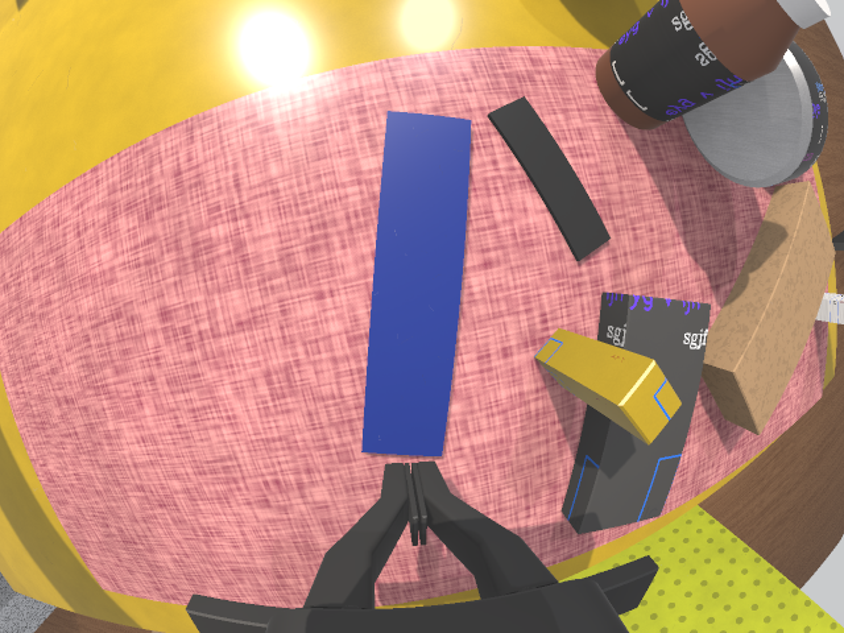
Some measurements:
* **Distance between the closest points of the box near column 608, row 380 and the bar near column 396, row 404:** 3.6 centimeters
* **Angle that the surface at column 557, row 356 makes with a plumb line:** 0°
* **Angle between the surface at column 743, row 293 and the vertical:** 0°
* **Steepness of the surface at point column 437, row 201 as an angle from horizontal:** 0°
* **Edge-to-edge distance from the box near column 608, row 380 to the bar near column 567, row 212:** 3.0 centimeters
